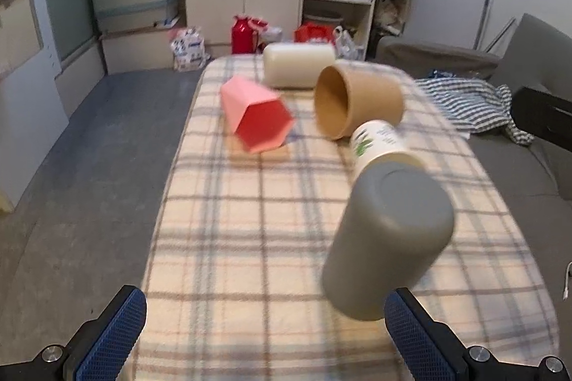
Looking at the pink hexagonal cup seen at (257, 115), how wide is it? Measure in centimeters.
6.2
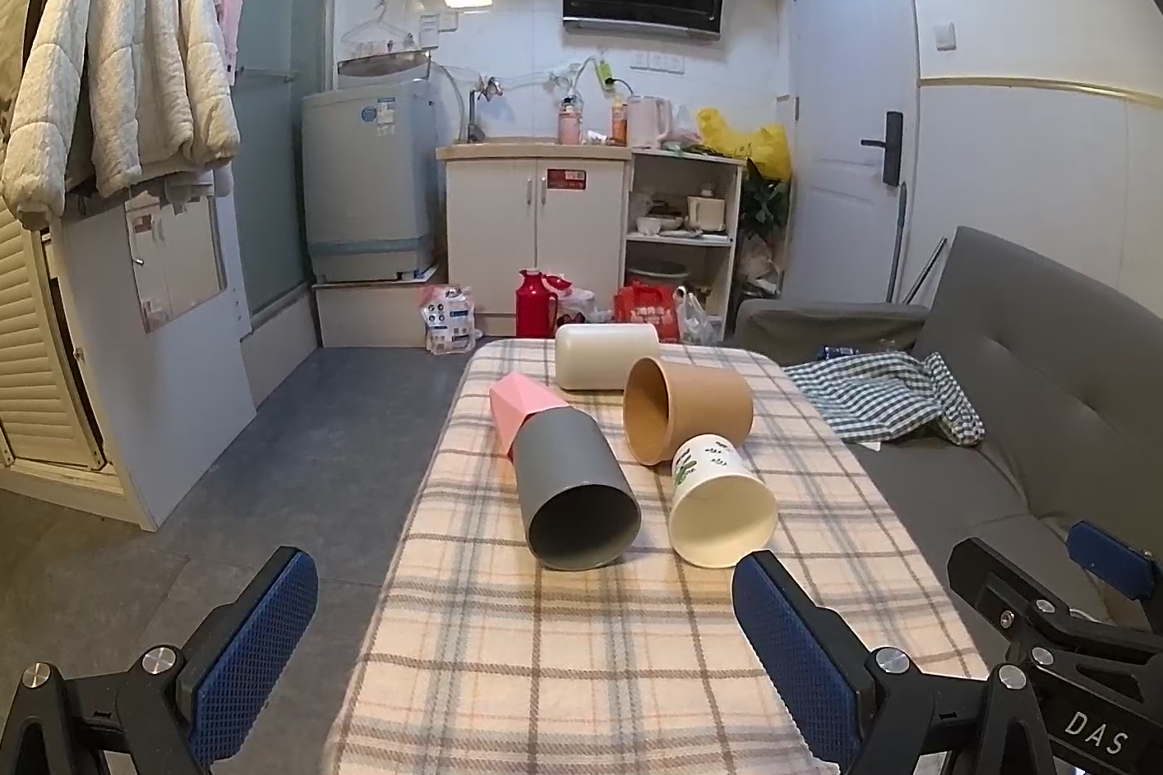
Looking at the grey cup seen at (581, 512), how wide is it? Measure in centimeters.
6.6
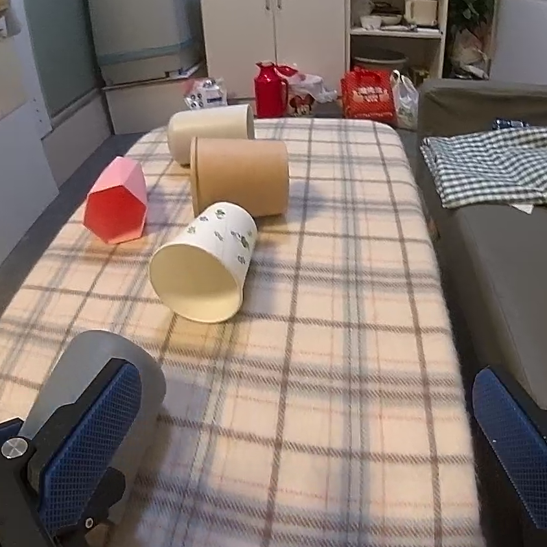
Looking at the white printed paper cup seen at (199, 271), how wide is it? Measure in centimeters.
6.7
